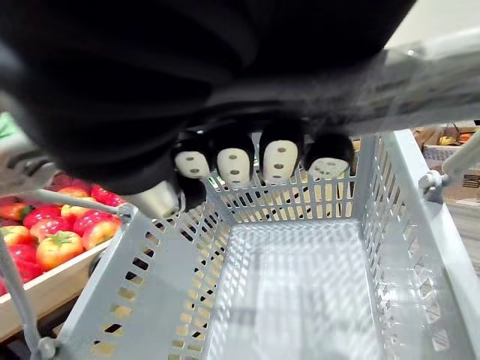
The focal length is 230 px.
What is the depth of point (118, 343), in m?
0.176
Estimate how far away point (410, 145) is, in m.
0.146
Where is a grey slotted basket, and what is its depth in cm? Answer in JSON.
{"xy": [372, 292], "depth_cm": 27.3}
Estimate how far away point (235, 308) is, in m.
0.315
